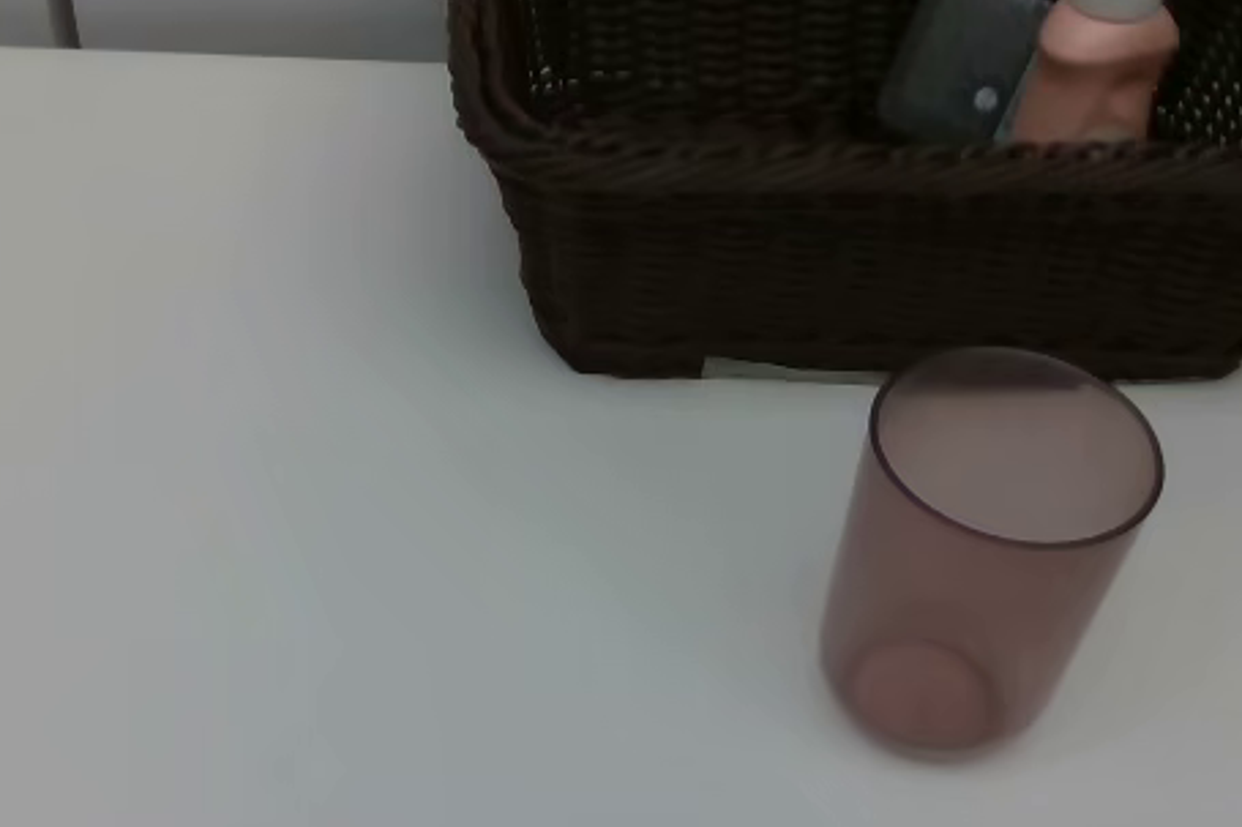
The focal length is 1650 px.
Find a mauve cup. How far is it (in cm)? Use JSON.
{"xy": [986, 555], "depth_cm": 37.8}
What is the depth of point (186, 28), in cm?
67.7
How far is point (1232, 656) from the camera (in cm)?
47.5
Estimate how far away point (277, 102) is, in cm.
62.8
